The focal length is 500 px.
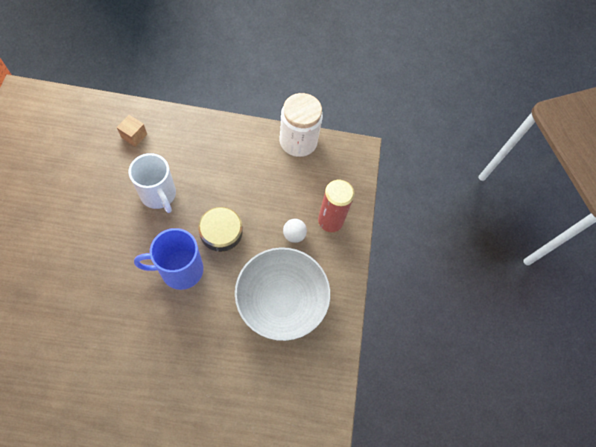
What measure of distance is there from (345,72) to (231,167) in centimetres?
131.5

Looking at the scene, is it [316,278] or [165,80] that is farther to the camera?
[165,80]

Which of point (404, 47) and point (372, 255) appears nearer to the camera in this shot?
point (372, 255)

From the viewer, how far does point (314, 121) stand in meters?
0.984

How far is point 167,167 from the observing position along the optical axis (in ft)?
3.119

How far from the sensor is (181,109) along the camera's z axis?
111.6cm

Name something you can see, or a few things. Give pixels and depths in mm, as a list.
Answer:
- bowl (282,293): 960 mm
- jar (300,124): 980 mm
- can (335,205): 907 mm

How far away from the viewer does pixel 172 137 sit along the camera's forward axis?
1.085 meters

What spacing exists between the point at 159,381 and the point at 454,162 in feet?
5.150

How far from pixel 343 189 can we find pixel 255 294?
10.19 inches

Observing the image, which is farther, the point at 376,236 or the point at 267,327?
the point at 376,236

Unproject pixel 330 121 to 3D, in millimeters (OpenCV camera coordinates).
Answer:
(136, -426, 2100)

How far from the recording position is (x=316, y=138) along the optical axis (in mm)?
1056

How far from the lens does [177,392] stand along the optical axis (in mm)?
880

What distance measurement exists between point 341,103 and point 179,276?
1456 millimetres

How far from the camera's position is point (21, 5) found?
222.6cm

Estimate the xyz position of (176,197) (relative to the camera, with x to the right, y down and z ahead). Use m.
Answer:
(-0.250, -0.053, 1.029)

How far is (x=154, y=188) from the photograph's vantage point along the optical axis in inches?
37.05
